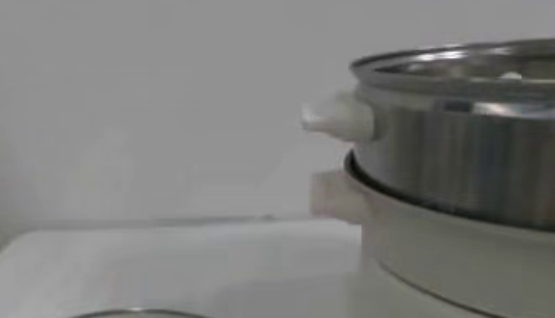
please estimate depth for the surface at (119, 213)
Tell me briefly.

Looks like 72.2 cm.

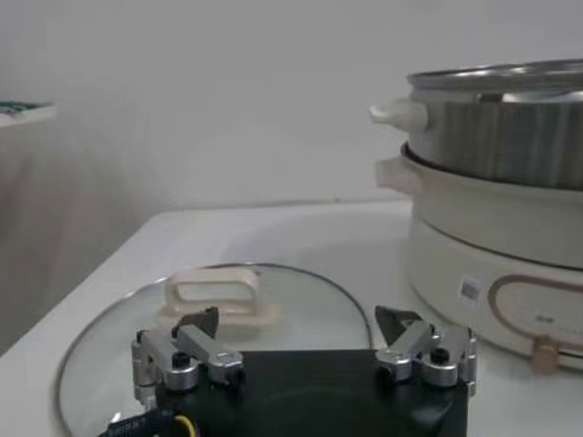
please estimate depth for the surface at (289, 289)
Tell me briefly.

Looks like 44.6 cm.

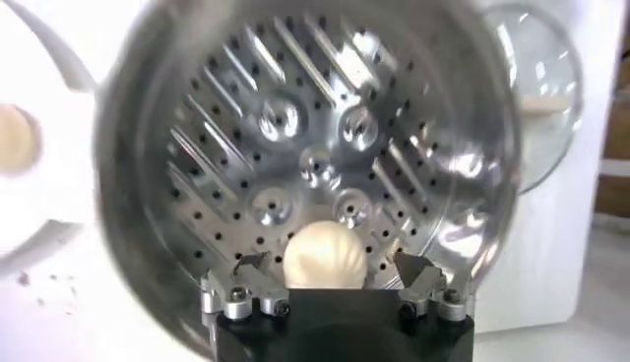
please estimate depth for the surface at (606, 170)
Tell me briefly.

Looks like 166.8 cm.

